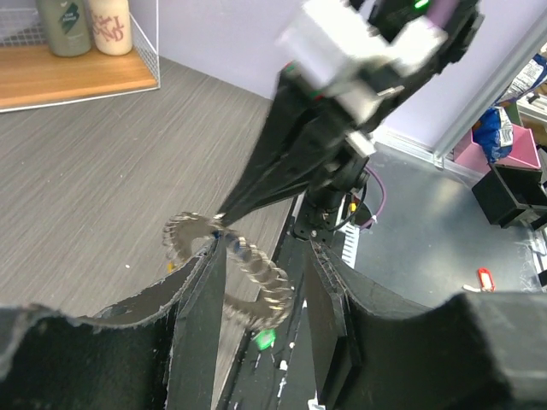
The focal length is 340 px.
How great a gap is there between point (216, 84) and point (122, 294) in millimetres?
537

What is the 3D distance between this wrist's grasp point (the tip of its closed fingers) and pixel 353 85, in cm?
8.8

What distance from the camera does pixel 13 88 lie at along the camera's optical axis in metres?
0.614

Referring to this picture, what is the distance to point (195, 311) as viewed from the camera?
0.083m

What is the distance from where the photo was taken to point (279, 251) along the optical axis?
555 mm

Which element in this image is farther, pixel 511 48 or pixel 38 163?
pixel 511 48

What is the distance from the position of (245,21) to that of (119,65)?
29.2 centimetres

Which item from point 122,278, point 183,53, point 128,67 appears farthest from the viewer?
point 183,53

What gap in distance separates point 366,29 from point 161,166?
0.517 m

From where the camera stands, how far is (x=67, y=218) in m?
0.499

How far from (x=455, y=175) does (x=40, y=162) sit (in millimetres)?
850

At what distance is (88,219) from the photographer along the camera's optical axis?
1.659ft

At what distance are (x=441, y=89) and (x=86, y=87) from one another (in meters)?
0.736

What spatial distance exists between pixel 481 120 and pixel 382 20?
0.689m

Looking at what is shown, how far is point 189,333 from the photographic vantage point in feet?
0.252

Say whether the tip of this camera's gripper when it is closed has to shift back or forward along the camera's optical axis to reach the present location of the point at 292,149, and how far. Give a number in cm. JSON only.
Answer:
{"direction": "forward", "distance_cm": 7.4}

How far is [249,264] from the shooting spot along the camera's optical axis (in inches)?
10.34

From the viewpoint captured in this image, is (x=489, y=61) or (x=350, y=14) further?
(x=489, y=61)

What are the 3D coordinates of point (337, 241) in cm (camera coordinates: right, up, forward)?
(11.1, -6.1, 59.3)

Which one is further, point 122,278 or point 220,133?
point 220,133

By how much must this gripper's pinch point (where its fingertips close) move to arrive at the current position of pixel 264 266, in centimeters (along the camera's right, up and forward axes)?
(-0.4, -2.8, 11.1)

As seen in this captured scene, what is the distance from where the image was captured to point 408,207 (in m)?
0.688

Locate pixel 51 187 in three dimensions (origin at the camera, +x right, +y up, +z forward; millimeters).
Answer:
(-350, 30, 523)

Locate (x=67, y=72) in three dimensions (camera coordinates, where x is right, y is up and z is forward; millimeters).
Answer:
(-420, 274, 675)

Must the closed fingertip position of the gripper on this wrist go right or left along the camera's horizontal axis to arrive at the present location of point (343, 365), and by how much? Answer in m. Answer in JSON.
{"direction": "right", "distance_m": 0.019}

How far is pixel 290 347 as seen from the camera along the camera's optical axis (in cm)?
46.2

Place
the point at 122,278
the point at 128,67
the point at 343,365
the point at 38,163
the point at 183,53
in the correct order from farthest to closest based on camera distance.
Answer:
the point at 183,53 > the point at 128,67 > the point at 38,163 > the point at 122,278 > the point at 343,365
